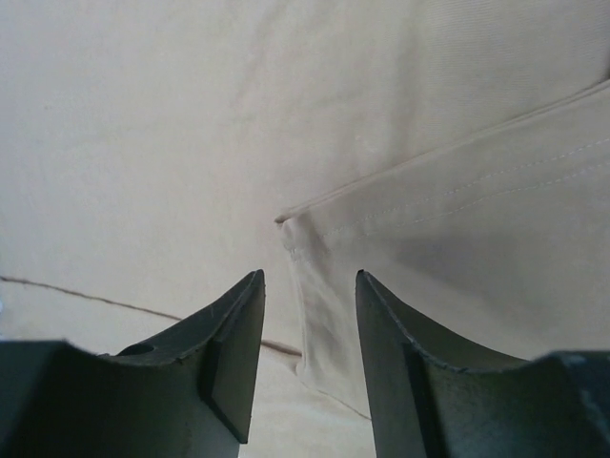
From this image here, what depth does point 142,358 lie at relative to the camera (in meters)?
0.065

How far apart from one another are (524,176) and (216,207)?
153 millimetres

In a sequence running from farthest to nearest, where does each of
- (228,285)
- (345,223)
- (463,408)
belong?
(228,285) > (345,223) > (463,408)

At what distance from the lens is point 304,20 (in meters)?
0.155

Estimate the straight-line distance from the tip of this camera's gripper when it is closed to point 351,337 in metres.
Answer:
0.061

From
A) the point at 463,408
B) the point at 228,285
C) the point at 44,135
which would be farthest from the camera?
the point at 44,135

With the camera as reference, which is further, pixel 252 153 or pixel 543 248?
pixel 252 153

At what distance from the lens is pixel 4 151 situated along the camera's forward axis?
0.318m

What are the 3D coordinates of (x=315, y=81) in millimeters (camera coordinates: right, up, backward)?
(1, 66, -161)

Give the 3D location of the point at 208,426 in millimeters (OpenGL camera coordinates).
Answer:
(-20, -38, -73)

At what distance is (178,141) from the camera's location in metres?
0.213

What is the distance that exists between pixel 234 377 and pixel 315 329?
0.113 meters

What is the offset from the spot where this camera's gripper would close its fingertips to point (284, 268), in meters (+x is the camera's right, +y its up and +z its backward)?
(-0.014, 0.000, -0.053)

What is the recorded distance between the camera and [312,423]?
0.230 m

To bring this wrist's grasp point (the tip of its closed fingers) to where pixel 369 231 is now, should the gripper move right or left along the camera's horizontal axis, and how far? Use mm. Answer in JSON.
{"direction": "right", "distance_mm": 27}

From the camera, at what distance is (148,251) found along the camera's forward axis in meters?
0.259

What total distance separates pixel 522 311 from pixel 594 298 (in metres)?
0.024

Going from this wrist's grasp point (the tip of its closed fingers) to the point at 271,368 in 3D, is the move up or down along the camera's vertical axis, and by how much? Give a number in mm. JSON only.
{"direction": "down", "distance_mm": 65}

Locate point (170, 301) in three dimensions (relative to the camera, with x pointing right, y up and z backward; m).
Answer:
(-0.101, -0.047, -0.264)

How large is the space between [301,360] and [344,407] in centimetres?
3.6

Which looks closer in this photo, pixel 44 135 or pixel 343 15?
pixel 343 15

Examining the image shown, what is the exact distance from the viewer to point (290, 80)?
16.7cm

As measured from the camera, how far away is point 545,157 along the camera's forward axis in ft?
0.420

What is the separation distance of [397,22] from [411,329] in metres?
0.113

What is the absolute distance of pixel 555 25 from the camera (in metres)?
0.116

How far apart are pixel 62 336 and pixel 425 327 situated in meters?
0.411

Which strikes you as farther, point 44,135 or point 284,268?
point 44,135
